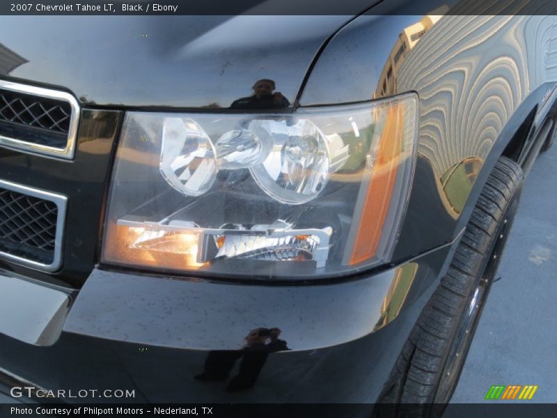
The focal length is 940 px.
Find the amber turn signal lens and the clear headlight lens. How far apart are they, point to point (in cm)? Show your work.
Amber turn signal lens: at (379, 185), depth ≈ 139.4 cm
Clear headlight lens: at (261, 189), depth ≈ 138.0 cm
Gap across the image ≈ 17.5 cm
Depth gap = 139.4 - 138.0 = 1.4 cm
Distance = sqrt(gap across the image^2 + depth gap^2) = sqrt(17.5^2 + 1.4^2) = 17.6 cm
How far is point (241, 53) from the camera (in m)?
1.334
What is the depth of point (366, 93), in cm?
135.4
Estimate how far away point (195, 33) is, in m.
1.357
